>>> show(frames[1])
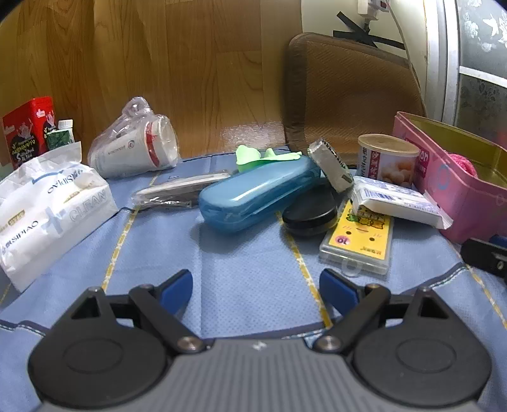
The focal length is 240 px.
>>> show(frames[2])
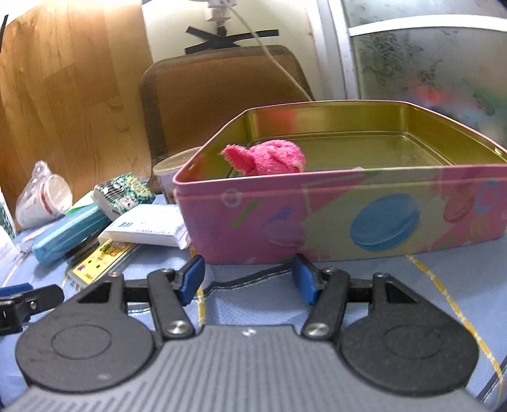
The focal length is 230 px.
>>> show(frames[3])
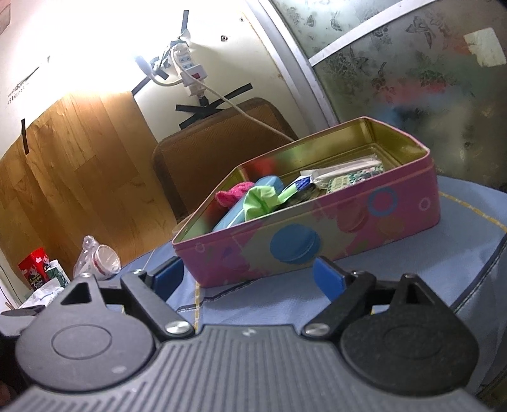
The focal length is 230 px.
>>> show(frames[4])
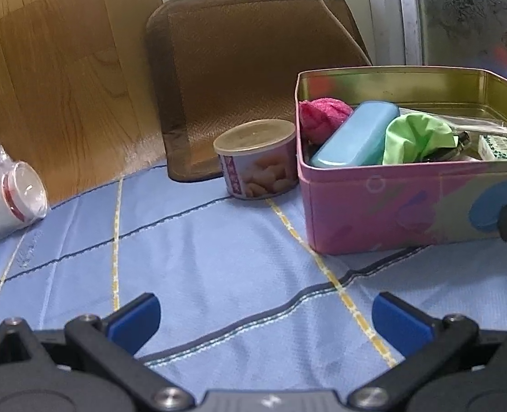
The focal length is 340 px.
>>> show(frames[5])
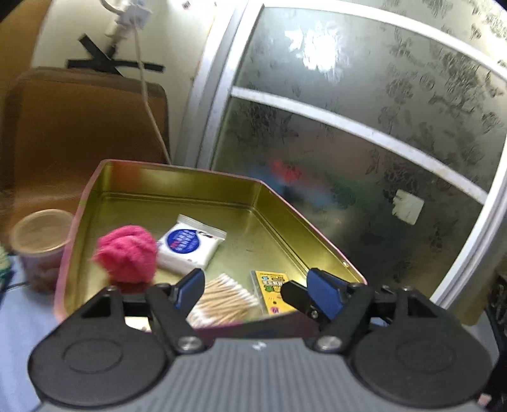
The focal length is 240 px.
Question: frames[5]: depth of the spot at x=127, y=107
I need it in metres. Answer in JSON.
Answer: {"value_m": 0.351}

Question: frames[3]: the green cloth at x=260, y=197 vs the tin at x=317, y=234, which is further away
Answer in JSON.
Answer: {"value": "green cloth"}

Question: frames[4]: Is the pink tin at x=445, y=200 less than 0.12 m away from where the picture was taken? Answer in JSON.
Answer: {"value": false}

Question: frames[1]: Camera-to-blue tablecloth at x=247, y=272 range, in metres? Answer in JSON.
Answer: {"value_m": 0.164}

